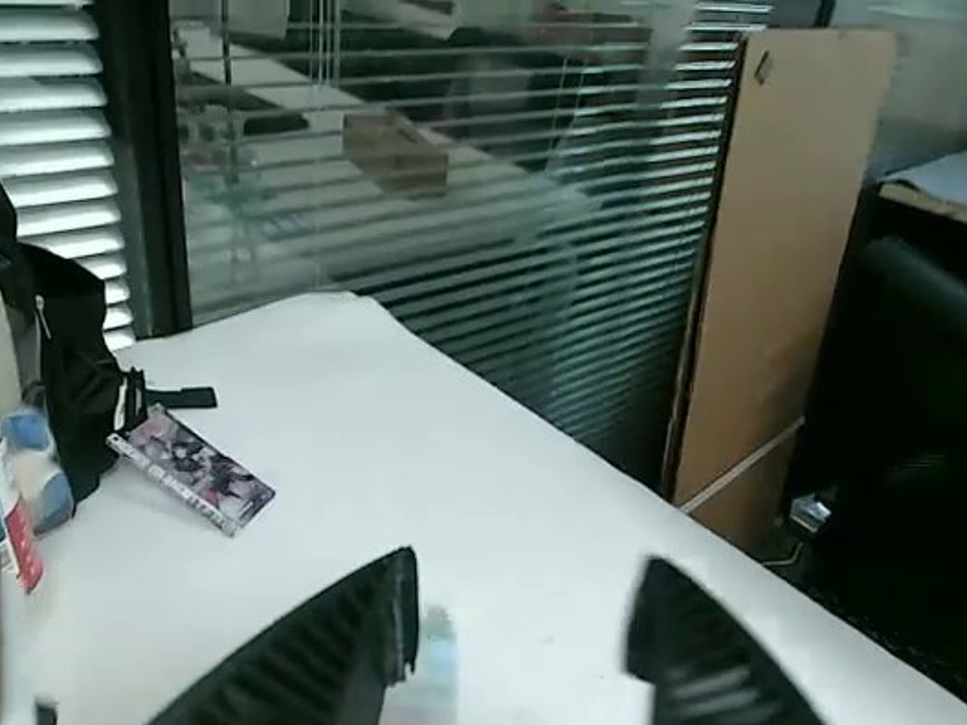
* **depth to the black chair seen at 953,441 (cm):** 53.1
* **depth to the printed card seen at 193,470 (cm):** 52.1
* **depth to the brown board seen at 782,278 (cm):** 114.4
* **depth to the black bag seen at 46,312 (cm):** 44.8
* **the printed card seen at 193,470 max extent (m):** 0.093
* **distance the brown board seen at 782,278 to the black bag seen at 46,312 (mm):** 966
